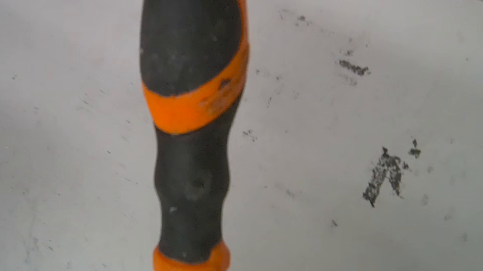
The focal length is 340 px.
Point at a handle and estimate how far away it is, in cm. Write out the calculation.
Pixel: (194, 48)
Edges: (147, 101), (238, 101)
Span in pixels = 238 − 147 = 91 px
Actual span ≈ 2.0 cm
Depth = focal length × actual span / span in pixels = 340 × 2.0 / 91 = 7.5 cm
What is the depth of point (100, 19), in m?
0.307
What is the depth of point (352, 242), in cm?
23.8
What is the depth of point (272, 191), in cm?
25.0
